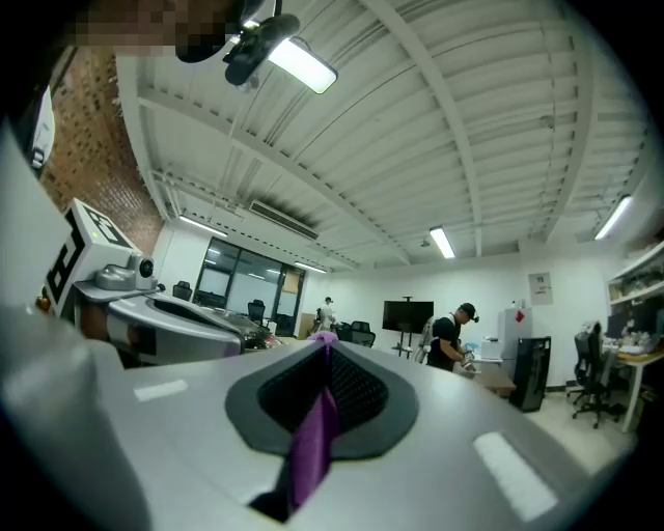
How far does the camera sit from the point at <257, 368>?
Close to 61 mm.

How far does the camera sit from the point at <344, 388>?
Close to 80 mm.

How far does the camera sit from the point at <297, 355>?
Close to 83 mm.

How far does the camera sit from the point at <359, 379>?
Close to 69 mm.

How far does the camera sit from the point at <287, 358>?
Close to 77 mm.

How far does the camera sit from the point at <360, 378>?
Close to 68 mm.

